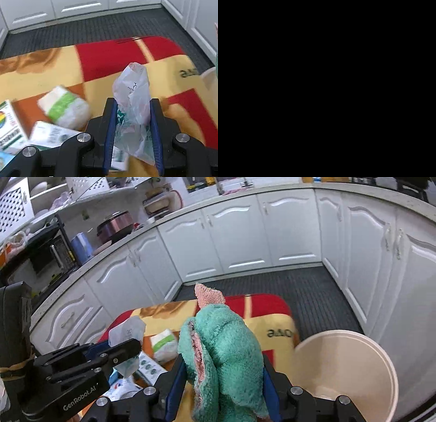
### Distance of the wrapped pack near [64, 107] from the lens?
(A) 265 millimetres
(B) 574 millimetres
(A) 265 millimetres

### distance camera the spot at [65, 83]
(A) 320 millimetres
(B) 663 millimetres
(A) 320 millimetres

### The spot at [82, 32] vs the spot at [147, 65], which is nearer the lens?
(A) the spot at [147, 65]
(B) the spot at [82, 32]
(A) the spot at [147, 65]

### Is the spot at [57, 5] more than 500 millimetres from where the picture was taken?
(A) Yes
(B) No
(A) Yes

